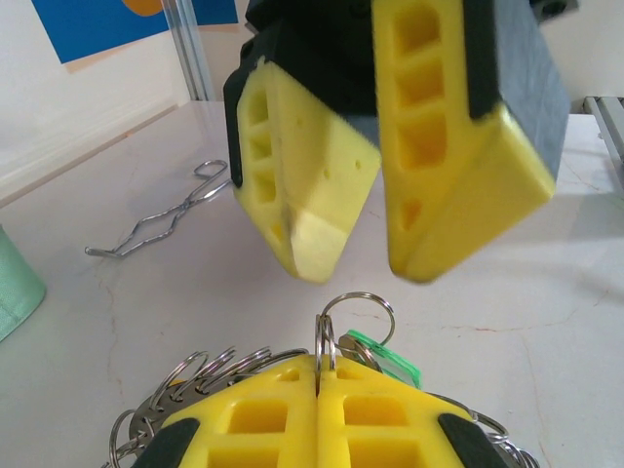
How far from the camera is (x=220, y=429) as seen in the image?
63mm

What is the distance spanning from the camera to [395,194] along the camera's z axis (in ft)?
0.260

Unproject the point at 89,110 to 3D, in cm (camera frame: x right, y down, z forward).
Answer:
(-36.9, -20.3, 62.8)

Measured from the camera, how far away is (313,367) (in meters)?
0.083

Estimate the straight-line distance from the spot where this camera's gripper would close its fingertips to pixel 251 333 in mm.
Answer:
204

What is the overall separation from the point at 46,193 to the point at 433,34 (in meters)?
0.583

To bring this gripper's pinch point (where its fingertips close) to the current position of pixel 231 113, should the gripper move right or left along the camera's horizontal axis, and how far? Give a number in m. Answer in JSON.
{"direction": "left", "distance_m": 0.027}

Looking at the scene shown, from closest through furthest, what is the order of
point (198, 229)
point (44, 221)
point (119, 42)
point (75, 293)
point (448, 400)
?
point (448, 400)
point (75, 293)
point (198, 229)
point (44, 221)
point (119, 42)

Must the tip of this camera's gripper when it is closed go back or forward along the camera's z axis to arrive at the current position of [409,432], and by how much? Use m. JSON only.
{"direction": "back", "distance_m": 0.033}

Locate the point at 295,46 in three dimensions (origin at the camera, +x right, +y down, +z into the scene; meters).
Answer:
(-0.005, -0.057, 0.116)

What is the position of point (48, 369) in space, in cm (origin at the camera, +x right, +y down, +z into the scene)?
(-19.6, 10.0, 28.1)

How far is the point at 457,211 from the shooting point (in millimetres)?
73

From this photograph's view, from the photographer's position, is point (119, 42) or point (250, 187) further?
point (119, 42)

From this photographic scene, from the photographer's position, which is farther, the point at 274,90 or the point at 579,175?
the point at 579,175

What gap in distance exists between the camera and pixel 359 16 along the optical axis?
113 millimetres

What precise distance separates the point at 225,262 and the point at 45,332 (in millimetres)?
155

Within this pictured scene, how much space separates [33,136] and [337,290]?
52.7cm

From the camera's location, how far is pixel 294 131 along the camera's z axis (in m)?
0.111

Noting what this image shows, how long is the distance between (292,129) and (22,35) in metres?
0.622

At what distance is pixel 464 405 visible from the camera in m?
0.228

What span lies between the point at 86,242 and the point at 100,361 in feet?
0.585

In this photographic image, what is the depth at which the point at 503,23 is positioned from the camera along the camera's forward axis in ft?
0.219

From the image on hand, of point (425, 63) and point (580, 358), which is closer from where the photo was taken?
point (425, 63)

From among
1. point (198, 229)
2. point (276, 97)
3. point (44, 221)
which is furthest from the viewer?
point (44, 221)

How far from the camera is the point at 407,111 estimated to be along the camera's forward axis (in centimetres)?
7.7

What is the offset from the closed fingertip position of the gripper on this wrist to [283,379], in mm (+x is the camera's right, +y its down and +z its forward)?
(-8, -4, -13)

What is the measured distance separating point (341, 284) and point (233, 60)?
639 millimetres
